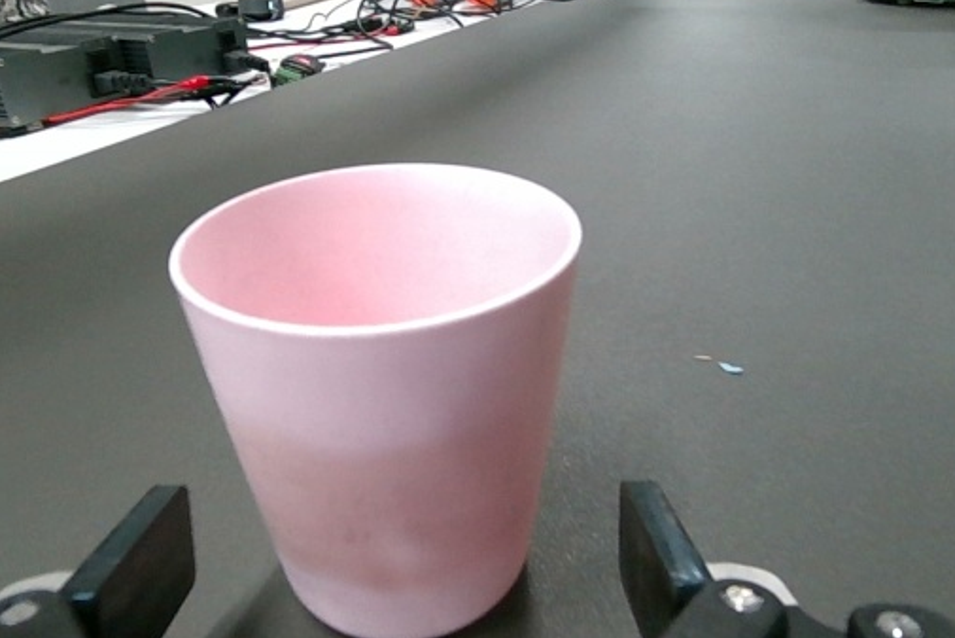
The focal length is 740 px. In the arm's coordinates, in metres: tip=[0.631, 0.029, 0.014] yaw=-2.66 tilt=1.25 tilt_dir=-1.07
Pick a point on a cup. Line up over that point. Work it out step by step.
Cup: at (377, 309)
Where the gripper would land: (414, 566)
Gap right in the image ≈ -0.006 m
Gap up in the image ≈ 0.034 m
Image right, in the arm's axes = (cos(yaw), sin(yaw)) = (cos(-2.66), sin(-2.66)) = (-0.886, -0.463)
Image up, in the arm's axes = (-sin(yaw), cos(yaw)) = (0.463, -0.886)
Move = gap right * image right + gap up * image up = -0.006 * (-0.886, -0.463) + 0.034 * (0.463, -0.886) = (0.021, -0.027) m
Target = tip + move = (0.631, 0.029) + (0.021, -0.027) = (0.652, 0.002) m
Length of the move = sqrt(0.021^2 + (-0.027)^2) = 0.034 m
Lined up already (within 0.02 m)? 0.034 >= 0.02, so no
